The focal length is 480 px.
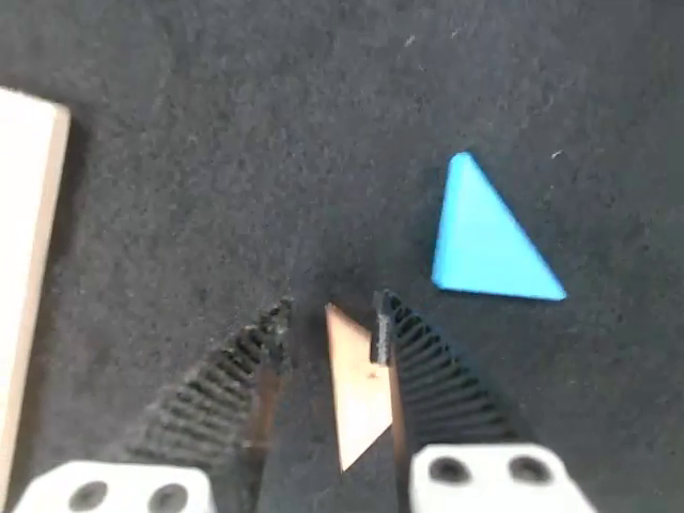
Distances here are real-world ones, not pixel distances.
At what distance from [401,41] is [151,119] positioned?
0.064 meters

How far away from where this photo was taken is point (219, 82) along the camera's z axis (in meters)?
0.117

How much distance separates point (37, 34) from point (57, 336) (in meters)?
0.074

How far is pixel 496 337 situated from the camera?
140 millimetres

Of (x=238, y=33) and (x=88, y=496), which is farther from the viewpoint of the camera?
(x=238, y=33)

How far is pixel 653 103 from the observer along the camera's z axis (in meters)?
0.128

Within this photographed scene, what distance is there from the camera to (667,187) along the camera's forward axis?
0.440 feet

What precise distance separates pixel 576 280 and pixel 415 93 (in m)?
0.070

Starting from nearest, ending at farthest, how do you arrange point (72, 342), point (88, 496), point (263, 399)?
point (88, 496) → point (263, 399) → point (72, 342)

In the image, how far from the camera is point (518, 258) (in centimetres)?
12.6

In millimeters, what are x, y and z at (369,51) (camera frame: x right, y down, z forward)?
(8, -48, 119)

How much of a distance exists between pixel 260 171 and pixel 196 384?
54 millimetres

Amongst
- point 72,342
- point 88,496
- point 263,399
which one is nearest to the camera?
point 88,496

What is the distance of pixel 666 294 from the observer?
0.466 ft

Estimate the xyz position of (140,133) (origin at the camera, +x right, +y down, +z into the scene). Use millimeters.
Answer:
(-47, -28, 118)

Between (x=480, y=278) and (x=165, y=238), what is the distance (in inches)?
3.22

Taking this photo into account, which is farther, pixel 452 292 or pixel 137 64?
pixel 452 292

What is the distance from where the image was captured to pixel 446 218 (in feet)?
0.412

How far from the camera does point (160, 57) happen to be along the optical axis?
0.115 meters

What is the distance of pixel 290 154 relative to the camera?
0.402 feet

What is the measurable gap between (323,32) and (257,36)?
0.016m

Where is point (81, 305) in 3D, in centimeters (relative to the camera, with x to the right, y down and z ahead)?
(-6.6, 1.4, 12.6)

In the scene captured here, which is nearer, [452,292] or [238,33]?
[238,33]
